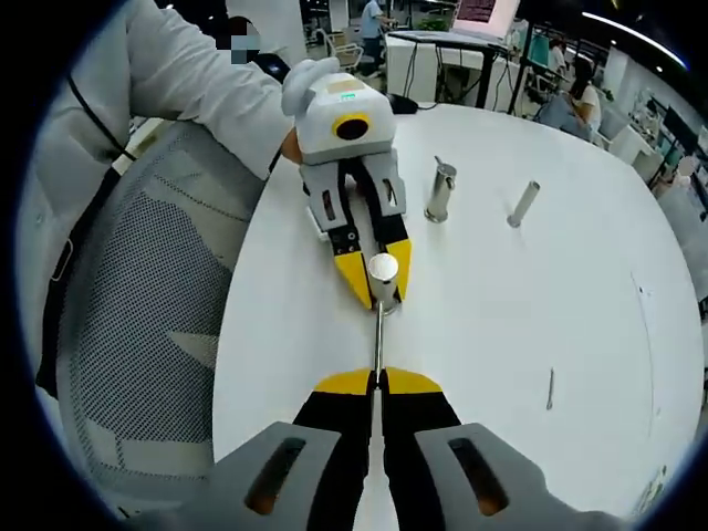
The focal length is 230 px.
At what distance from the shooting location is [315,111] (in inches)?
4.75

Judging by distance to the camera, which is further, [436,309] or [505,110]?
[505,110]

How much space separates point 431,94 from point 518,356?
2035mm

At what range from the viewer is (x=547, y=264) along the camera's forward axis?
20.9 centimetres

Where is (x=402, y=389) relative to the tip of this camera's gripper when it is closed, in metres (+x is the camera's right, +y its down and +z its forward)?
(0.010, -0.010, -0.037)

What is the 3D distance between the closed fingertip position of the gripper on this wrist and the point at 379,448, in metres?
0.08

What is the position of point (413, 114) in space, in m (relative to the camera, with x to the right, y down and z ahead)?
(0.089, -0.300, 0.383)

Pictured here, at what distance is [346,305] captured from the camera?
0.663 ft

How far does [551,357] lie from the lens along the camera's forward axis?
6.30 inches

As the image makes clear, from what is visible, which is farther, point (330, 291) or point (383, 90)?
point (383, 90)

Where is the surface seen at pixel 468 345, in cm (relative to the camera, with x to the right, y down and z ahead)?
(8.5, 6.6, 17.8)

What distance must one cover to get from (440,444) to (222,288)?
0.30 m

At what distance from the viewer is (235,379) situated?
0.556 ft

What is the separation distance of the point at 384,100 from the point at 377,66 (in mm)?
3635

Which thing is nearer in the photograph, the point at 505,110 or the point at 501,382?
the point at 501,382

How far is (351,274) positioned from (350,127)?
10.7cm

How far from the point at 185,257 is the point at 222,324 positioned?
3.97 inches

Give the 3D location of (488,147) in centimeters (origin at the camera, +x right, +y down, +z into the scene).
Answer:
(20.5, -20.3, 32.2)

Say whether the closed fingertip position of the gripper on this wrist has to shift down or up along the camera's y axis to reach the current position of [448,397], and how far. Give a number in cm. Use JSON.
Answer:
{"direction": "down", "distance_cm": 4.2}

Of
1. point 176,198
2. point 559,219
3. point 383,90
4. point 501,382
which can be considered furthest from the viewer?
point 383,90

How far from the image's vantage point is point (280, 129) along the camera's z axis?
8.24 inches

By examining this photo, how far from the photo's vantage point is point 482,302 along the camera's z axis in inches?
7.70

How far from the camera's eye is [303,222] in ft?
0.83

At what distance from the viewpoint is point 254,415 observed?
0.15m

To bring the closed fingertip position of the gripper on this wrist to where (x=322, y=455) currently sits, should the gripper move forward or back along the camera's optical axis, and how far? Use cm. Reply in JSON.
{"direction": "back", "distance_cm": 8.2}

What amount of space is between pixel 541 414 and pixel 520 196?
10.59 inches

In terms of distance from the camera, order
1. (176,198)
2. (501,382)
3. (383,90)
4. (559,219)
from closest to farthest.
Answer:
(501,382) → (176,198) → (559,219) → (383,90)
